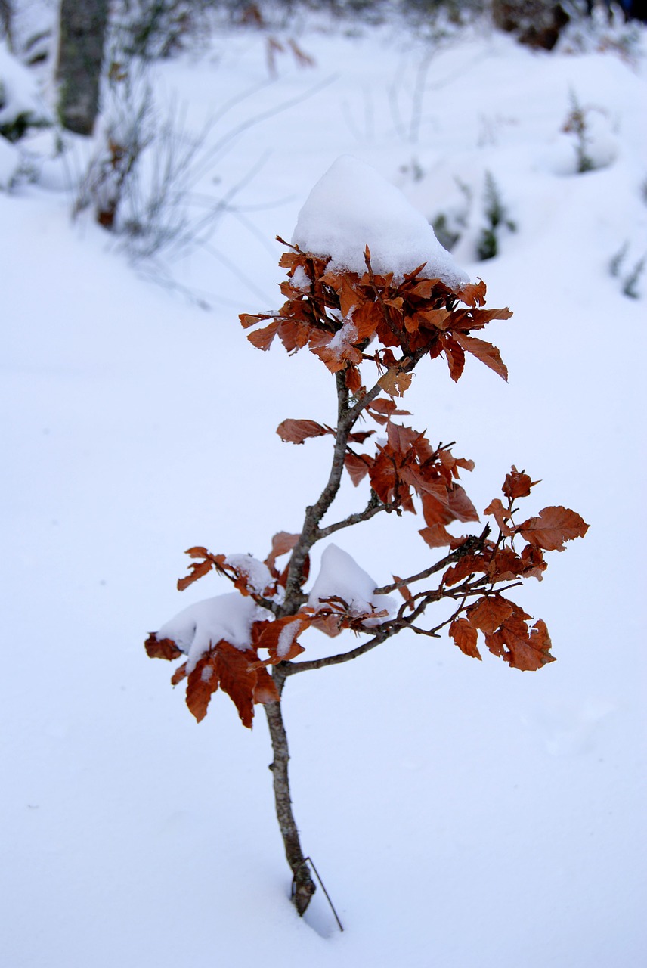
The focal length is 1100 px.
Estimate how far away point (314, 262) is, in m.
0.766
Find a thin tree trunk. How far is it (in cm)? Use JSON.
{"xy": [286, 802], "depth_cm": 97.7}
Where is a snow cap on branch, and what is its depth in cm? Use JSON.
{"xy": [369, 224], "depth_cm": 78.2}
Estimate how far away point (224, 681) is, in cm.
86.5
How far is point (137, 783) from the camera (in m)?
1.096
